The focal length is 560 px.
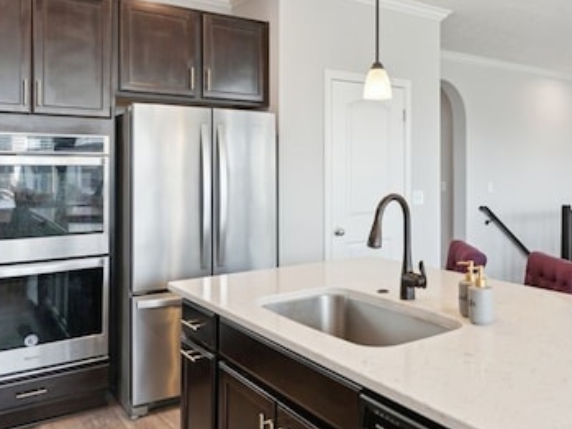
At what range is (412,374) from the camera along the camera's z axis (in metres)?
1.40

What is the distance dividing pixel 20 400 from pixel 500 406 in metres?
2.95

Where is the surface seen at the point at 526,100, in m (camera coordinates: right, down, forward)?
(3.09, -1.46, 6.75)

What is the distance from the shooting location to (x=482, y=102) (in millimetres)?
6358

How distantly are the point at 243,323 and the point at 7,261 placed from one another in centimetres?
185

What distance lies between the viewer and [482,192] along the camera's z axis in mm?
6444

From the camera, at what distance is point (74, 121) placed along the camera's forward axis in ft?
11.4

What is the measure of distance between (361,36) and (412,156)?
40.2 inches

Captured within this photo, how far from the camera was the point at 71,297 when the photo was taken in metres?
3.49

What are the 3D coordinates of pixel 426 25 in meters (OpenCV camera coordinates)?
(1.15, -1.55, 4.38)

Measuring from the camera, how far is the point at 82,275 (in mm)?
3497

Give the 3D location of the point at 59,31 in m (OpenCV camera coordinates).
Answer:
(-1.26, -1.04, 3.33)

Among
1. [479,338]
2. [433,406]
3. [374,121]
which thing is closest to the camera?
[433,406]

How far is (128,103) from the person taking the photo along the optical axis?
382 cm

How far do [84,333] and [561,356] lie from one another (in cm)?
281

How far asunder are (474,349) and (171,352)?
2329 millimetres

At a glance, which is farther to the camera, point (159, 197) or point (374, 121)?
point (374, 121)

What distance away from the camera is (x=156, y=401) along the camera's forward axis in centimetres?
353

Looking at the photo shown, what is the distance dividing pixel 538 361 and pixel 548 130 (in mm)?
6399

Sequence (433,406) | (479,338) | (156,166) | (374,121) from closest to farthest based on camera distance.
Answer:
(433,406) → (479,338) → (156,166) → (374,121)

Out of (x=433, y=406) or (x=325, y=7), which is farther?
(x=325, y=7)

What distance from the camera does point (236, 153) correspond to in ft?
11.7
